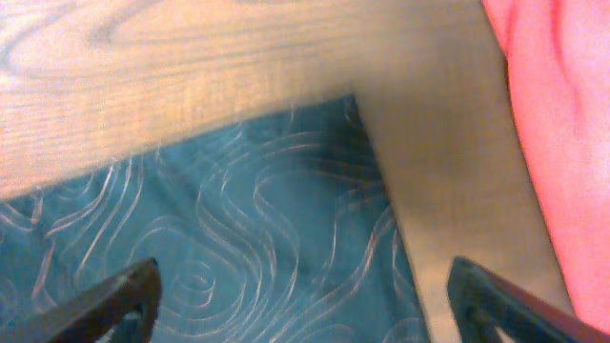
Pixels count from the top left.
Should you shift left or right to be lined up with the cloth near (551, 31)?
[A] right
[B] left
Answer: [A] right
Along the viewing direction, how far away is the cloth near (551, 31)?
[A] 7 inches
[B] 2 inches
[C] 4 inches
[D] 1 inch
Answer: [A] 7 inches
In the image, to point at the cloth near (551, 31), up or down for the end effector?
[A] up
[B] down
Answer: [A] up
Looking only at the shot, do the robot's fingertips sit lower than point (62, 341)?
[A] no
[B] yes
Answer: [A] no
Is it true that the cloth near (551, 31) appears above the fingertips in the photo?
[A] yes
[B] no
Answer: [A] yes
